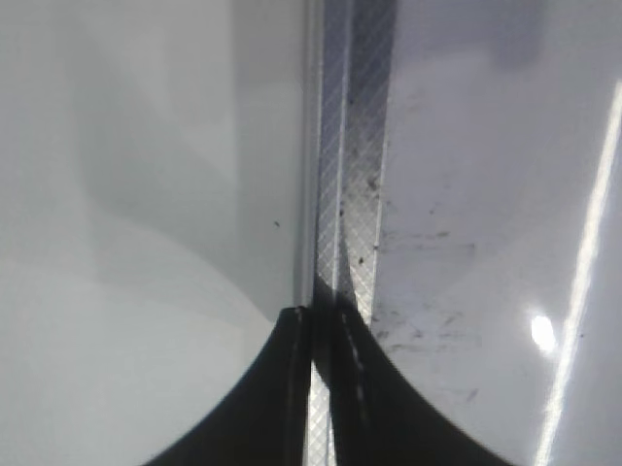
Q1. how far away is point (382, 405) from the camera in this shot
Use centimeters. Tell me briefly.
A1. It's about 7.6 centimeters away.

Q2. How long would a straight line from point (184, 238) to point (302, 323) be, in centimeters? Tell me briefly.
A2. That's roughly 4.3 centimeters.

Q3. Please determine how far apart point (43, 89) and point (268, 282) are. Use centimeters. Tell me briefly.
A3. approx 7.4 centimeters

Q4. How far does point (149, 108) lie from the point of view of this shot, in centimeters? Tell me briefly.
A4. Point (149, 108) sits about 11.5 centimeters away.

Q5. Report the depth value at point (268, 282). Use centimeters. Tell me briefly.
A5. I'd estimate 13.8 centimeters.

